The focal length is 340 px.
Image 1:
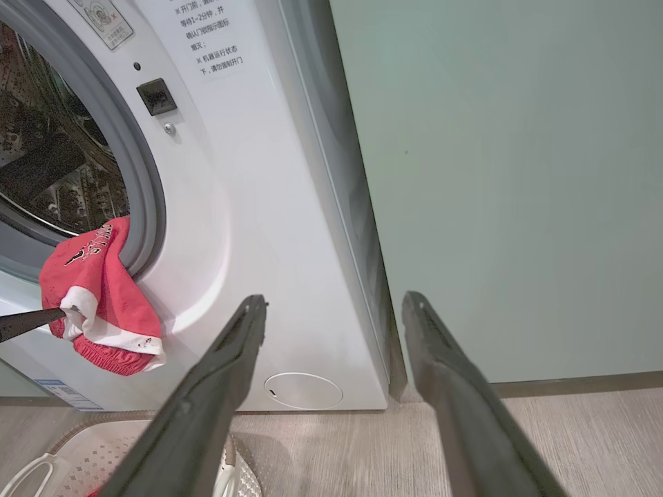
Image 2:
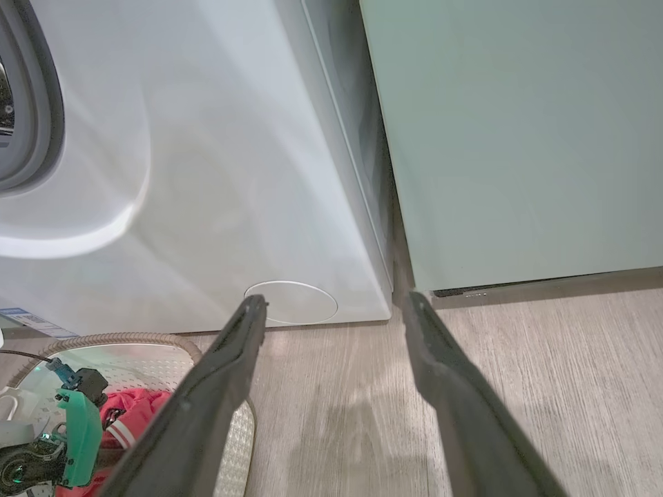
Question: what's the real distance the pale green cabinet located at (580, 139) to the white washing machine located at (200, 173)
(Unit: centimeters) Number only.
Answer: 25.3

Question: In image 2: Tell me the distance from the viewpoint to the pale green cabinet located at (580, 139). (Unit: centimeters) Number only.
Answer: 20.6

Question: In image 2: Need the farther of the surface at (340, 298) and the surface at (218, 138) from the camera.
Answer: surface at (340, 298)

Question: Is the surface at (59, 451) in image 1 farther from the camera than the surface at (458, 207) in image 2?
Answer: yes

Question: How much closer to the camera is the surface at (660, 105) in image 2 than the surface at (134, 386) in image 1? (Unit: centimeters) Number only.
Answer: 34.3

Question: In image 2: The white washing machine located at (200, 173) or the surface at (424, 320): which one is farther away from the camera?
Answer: white washing machine located at (200, 173)

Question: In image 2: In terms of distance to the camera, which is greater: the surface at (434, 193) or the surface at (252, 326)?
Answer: surface at (434, 193)

